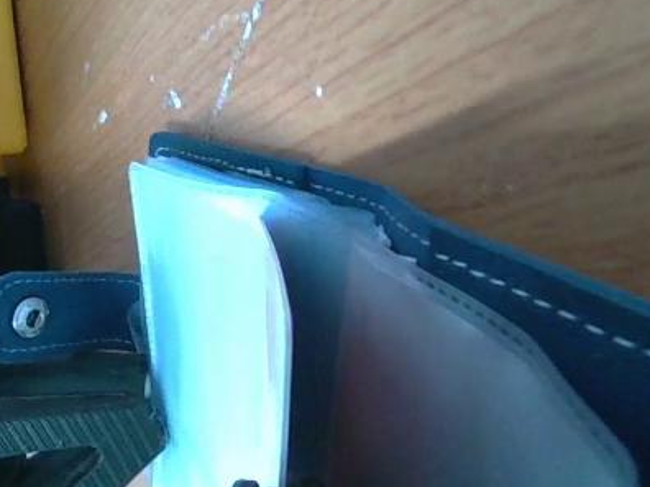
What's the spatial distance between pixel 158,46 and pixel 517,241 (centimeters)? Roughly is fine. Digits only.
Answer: 11
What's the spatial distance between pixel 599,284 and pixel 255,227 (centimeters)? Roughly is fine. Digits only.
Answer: 5
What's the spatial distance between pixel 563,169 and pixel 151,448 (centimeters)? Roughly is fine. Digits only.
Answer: 11
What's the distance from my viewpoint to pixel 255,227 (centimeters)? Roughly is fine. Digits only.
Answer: 10
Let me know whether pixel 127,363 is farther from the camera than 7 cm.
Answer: Yes.
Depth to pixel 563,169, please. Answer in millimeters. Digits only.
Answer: 77
